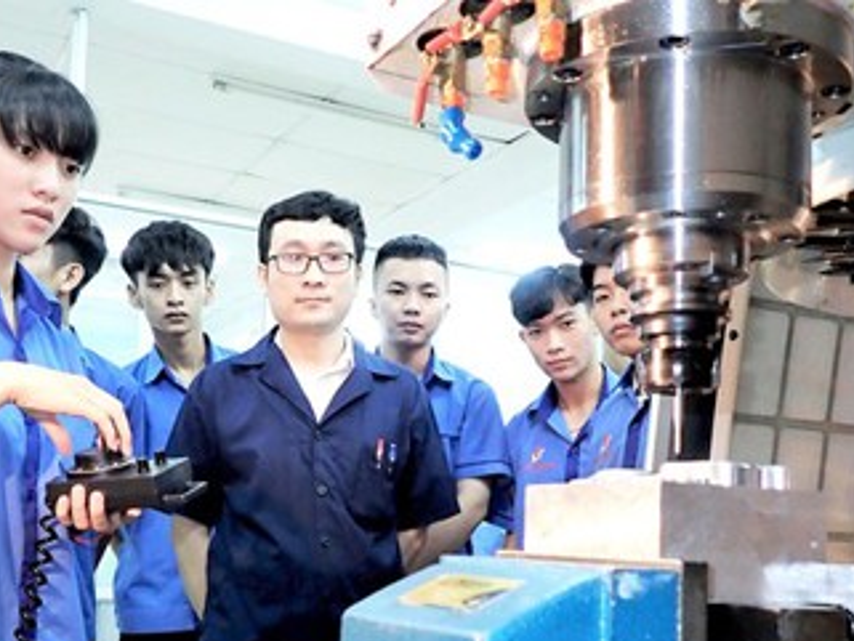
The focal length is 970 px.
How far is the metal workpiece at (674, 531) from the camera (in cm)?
67.5
